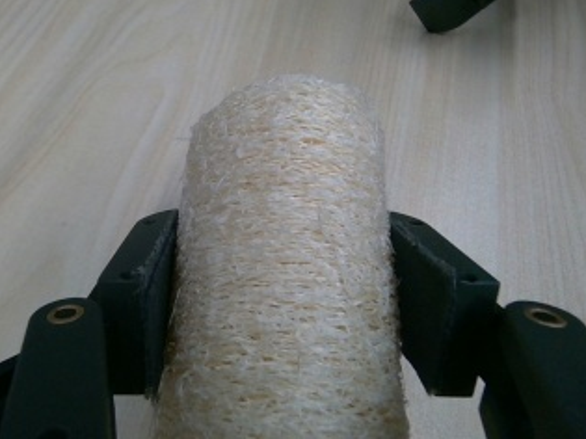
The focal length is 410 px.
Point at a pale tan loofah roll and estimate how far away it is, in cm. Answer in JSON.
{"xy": [283, 369], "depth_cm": 5.4}
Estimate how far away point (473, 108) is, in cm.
15.2
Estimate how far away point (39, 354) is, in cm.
5.6
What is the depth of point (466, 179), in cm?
13.8
